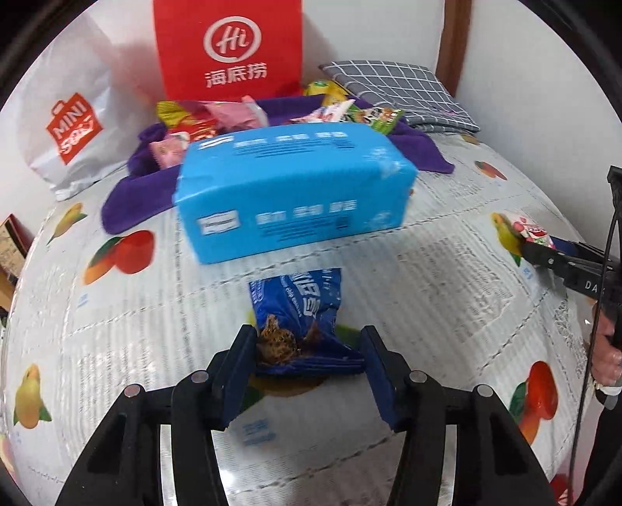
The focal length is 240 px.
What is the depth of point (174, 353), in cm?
11.6
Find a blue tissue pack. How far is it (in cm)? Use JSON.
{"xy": [257, 190], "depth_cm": 12.5}
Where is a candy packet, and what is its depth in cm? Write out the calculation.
Position in the image: (294, 308)
Endpoints: (301, 273), (311, 375)
Apparent size = √((311 − 301)² + (375 − 273)²) = 102 px
Real size ≈ 5.1 cm
Depth = focal length × real size / apparent size = 240 × 5.1 / 102 = 12.0 cm
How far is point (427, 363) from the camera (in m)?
0.11
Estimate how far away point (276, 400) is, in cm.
10.2
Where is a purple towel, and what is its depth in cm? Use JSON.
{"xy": [141, 195], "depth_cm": 17.1}
